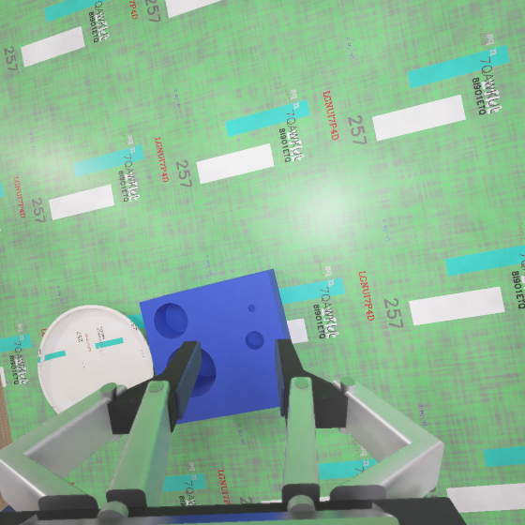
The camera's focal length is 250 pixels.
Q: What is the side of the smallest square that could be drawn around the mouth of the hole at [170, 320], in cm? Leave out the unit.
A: 3
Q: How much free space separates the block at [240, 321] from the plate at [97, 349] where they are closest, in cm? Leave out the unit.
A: 3
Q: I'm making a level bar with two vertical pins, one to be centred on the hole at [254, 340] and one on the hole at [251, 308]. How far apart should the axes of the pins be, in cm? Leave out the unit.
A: 3
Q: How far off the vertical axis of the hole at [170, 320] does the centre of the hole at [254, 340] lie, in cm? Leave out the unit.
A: 8
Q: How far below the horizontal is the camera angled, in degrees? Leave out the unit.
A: 83
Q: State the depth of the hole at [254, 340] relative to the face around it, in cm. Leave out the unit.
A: 1
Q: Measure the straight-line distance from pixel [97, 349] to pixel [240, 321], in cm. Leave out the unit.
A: 19
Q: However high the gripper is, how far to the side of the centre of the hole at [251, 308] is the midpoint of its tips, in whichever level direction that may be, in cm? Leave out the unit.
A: 1
